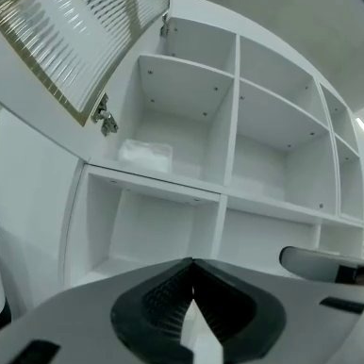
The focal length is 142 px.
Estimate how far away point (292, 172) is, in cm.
55.8
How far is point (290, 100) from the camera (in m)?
0.620
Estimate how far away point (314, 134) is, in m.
0.436
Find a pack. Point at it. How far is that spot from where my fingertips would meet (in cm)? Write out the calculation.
Where the fingertips would meet: at (202, 252), depth ≈ 11.0 cm
Pack: at (145, 154), depth ≈ 26.5 cm
Forward = object depth - fingertip depth = 26.5 - 11.0 = 15.5 cm
Right of the fingertips ≈ -9.8 cm
Down from the fingertips ≈ -11.7 cm
Total distance = √(forward² + right² + down²) = √(15.5² + (-9.8)² + (-11.7)²) = 21.8 cm
